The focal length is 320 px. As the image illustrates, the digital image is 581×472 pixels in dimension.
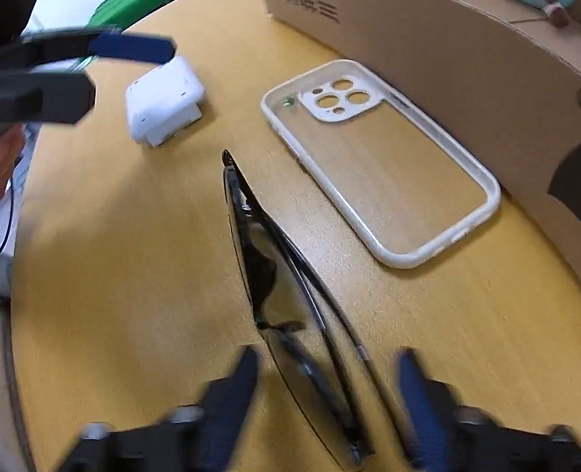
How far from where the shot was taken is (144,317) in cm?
17.6

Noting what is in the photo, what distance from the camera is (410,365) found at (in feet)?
0.330

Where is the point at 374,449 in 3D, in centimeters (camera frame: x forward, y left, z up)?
(11.3, -3.4, -9.2)

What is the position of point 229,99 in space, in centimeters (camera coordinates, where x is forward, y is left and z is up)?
(25.1, 5.3, 11.5)

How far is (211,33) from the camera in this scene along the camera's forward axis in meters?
0.346

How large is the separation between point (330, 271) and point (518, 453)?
11.8cm

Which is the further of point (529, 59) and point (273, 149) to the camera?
point (273, 149)

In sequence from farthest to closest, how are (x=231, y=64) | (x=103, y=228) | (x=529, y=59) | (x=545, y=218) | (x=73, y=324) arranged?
(x=231, y=64) → (x=103, y=228) → (x=73, y=324) → (x=545, y=218) → (x=529, y=59)

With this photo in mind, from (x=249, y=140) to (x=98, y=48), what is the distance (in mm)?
140

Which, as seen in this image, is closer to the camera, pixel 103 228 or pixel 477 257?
pixel 477 257

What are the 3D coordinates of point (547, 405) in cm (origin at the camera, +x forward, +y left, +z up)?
(9.7, -11.8, -7.6)

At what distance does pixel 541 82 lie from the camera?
0.089 m

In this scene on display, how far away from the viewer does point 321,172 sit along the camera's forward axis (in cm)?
18.6

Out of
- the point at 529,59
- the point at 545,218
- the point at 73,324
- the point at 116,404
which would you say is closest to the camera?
the point at 529,59

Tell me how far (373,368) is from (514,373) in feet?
0.224

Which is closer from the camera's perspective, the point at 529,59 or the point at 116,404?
the point at 529,59

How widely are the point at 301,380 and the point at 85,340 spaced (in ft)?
0.518

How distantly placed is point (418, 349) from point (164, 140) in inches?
9.40

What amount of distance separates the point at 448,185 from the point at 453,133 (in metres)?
0.039

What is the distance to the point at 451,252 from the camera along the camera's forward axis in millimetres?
145

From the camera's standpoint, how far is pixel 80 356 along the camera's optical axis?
0.178 m

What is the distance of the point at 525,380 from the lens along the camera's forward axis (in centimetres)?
10.6

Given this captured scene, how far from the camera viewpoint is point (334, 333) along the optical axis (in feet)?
0.469
